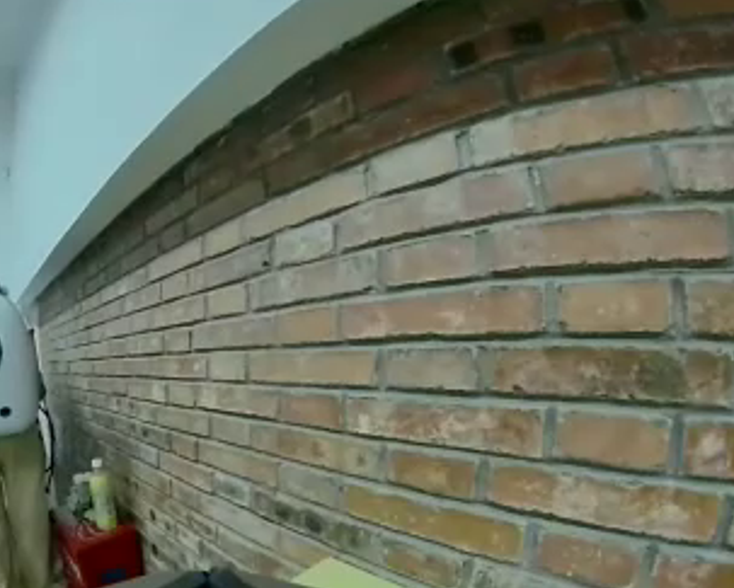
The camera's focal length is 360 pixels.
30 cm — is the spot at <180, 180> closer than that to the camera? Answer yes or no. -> No
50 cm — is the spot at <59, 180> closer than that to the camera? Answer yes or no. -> No
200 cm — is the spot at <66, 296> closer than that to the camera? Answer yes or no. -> Yes
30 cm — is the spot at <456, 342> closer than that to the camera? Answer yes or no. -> No
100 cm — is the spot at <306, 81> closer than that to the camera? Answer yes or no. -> Yes
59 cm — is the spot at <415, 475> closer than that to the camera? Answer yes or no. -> Yes
